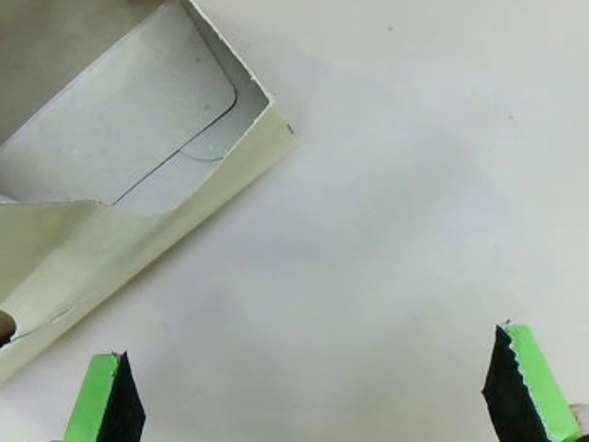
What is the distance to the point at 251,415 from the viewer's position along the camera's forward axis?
0.240 metres

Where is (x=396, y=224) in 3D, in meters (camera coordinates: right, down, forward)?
(0.040, 0.001, 0.236)

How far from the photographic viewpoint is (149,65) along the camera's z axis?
248 millimetres

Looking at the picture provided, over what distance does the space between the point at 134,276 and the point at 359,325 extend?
0.094m

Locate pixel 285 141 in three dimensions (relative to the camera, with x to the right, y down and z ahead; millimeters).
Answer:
(-3, -30, 233)

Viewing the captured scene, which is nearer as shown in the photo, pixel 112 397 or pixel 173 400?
pixel 112 397

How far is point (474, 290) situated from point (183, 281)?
0.379 feet

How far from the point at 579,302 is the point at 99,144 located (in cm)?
20.8

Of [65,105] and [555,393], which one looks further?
[65,105]

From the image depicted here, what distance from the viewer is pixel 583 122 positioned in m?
0.228

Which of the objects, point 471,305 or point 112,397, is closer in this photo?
point 112,397

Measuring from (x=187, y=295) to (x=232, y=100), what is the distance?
8.1 centimetres

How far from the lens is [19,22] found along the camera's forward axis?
191 mm

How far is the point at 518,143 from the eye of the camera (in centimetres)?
23.1

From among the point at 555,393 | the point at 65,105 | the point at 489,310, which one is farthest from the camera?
the point at 65,105

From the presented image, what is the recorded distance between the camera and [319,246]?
0.784ft

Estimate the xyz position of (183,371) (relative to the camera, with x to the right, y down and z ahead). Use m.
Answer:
(-0.045, 0.062, 0.244)

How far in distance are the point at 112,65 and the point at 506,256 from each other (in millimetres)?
181

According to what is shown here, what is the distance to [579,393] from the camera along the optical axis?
0.225 m

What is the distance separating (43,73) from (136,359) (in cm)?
12.4

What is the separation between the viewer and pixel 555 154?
22.9cm

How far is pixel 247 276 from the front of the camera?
24.2cm

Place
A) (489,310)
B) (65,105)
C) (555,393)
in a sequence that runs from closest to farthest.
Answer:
1. (555,393)
2. (489,310)
3. (65,105)
